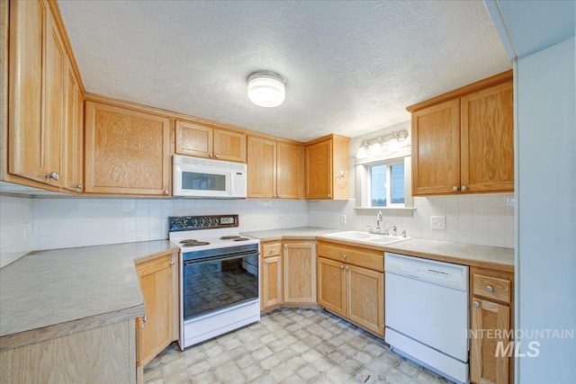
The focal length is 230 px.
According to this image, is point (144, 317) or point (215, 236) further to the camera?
point (215, 236)

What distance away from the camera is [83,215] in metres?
2.09

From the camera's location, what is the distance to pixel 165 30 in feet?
3.91

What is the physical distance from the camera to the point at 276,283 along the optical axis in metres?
2.70

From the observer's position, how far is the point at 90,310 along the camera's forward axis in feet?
2.75

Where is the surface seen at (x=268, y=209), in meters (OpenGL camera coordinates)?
(-0.27, -0.24, -3.33)

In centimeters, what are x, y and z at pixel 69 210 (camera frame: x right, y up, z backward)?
(-190, -16, -204)

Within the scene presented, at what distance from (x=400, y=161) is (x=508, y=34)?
1851 mm

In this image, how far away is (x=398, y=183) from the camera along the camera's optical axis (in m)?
2.71

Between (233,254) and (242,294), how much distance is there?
1.43 feet

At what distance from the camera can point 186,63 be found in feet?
4.84

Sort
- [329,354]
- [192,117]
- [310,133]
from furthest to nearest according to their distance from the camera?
[310,133] → [192,117] → [329,354]

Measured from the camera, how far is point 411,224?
246 cm

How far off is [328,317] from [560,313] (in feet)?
6.60

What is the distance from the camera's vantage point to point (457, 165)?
185 centimetres

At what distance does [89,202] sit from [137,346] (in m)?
1.65

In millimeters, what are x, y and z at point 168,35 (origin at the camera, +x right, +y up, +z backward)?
(-625, 821, -1229)

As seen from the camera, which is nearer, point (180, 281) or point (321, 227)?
point (180, 281)

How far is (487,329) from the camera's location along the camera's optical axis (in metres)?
1.50

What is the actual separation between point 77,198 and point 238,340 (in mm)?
1936

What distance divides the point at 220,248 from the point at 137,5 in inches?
71.2

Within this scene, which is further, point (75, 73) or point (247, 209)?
point (247, 209)

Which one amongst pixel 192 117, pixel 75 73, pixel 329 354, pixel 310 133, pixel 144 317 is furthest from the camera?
pixel 310 133
